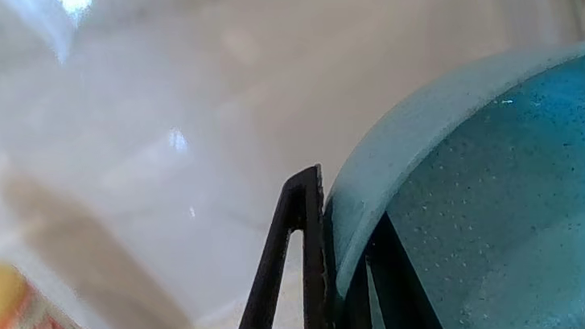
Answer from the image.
Q: Compute the depth of the spot at pixel (187, 153) in camera coordinates. I need it in centimetres. Digits only.
A: 36.2
Q: How far is it from the spot at pixel (121, 187) over to the spot at pixel (514, 16) in centimetres? Digits only.
A: 28.6
Q: what depth is the spot at pixel (283, 134) at
I need it in centimetres. Digits only.
A: 36.4
